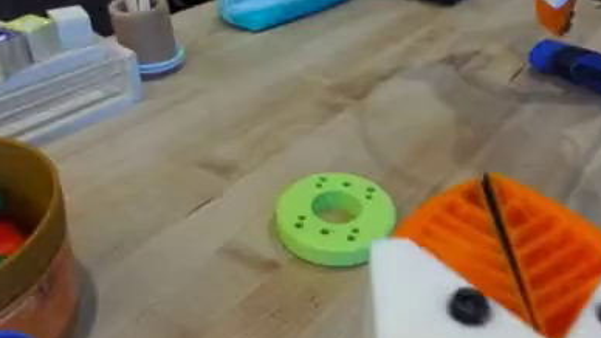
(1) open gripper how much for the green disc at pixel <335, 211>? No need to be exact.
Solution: roughly 3 in
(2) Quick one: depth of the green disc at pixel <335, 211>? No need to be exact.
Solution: roughly 17 in
